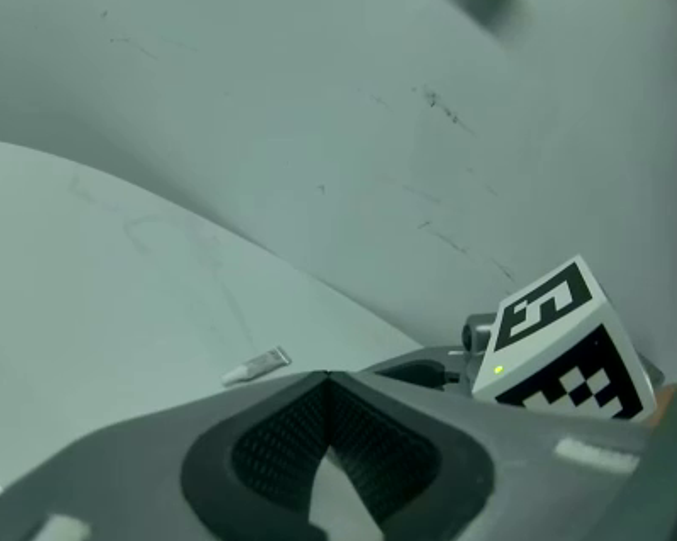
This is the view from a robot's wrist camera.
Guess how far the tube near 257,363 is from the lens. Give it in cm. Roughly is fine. Estimated at 20 cm.
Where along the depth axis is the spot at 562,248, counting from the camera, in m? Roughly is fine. Roughly 0.39 m.
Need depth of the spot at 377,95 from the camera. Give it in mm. About 295 mm from the camera.
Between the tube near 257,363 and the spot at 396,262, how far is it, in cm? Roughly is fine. That's roughly 26 cm.
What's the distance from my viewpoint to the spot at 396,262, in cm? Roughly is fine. It's roughly 39 cm from the lens.
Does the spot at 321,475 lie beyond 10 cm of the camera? yes
